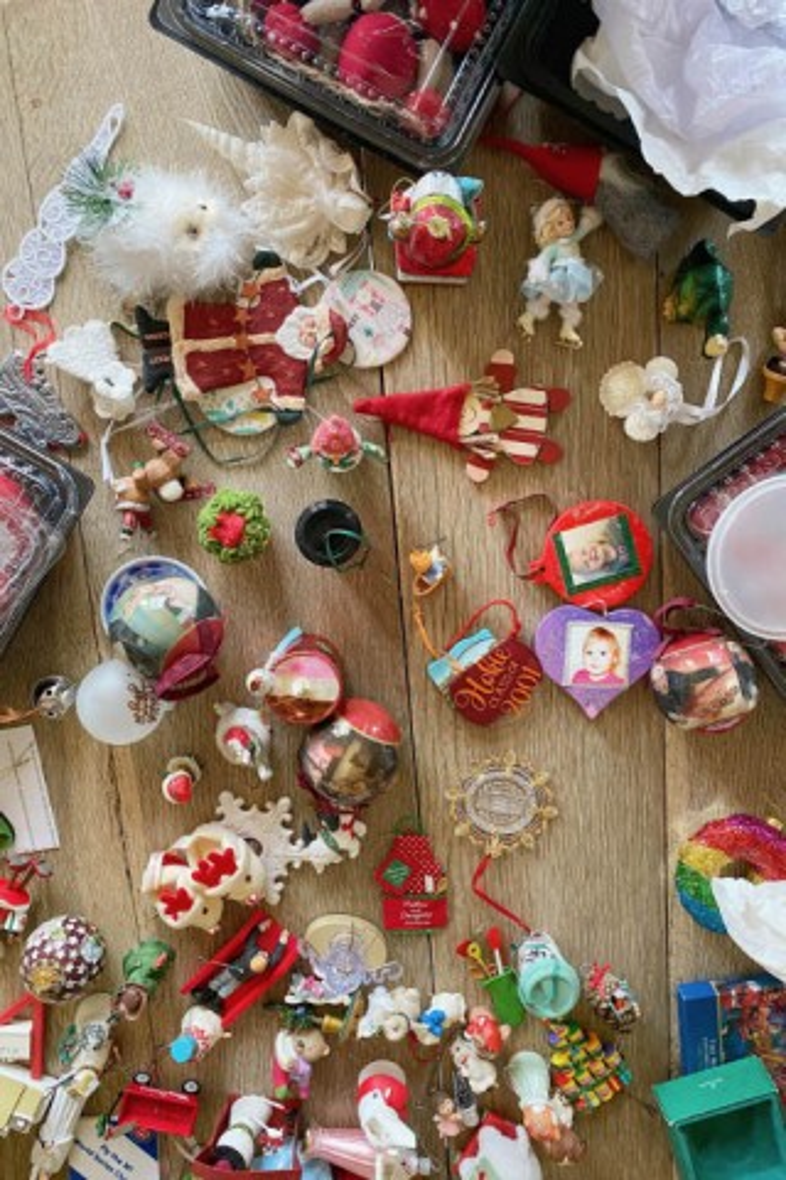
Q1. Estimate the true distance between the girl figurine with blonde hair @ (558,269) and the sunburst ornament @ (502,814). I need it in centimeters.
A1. approx. 35 cm

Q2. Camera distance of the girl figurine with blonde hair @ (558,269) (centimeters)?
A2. approx. 103 cm

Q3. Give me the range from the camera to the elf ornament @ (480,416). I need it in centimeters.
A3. approx. 106 cm

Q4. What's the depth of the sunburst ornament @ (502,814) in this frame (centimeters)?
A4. approx. 109 cm

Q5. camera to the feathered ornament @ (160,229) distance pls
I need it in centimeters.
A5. approx. 102 cm

